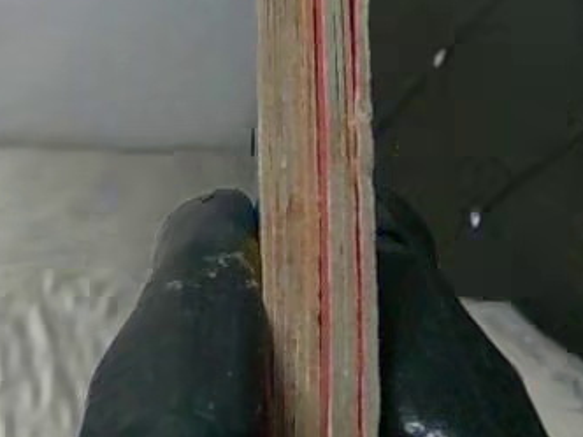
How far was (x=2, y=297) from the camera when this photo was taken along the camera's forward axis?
862 millimetres

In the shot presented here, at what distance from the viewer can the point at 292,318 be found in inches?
2.62

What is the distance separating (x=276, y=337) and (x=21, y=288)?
891 millimetres

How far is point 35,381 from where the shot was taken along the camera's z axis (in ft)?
2.44

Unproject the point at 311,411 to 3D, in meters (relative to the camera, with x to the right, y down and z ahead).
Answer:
(0.002, 0.017, 0.064)

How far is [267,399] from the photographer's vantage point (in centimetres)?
6.6

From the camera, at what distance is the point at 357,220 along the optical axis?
0.06m

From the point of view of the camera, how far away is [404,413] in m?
0.06

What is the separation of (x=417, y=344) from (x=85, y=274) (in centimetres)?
92.4

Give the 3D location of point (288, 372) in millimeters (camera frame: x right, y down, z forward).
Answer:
(0, 14, 66)

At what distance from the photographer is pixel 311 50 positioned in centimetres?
7.0

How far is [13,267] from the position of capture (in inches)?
36.40

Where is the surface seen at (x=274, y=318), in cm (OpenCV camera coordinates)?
(-0.2, 0.9, 6.9)

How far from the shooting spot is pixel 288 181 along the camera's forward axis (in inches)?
2.75

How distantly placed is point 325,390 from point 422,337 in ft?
0.03

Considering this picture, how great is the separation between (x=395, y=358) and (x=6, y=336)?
81.4cm
